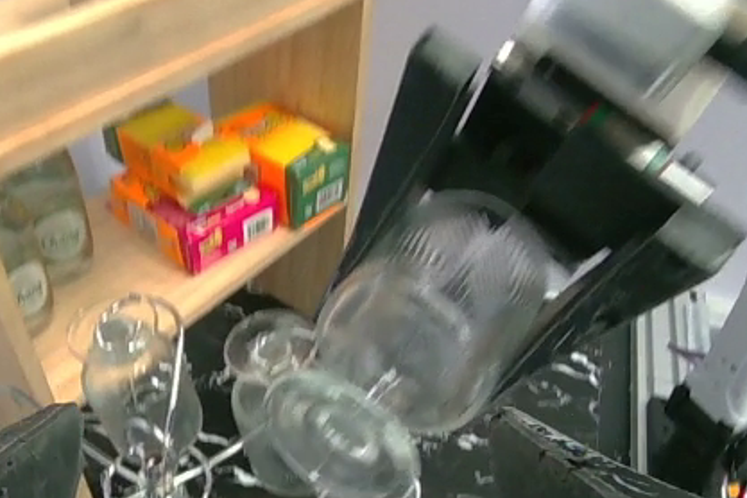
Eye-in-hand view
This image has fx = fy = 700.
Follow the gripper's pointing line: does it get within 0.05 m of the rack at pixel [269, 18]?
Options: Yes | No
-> No
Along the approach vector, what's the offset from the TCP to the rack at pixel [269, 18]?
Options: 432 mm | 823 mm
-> 432 mm
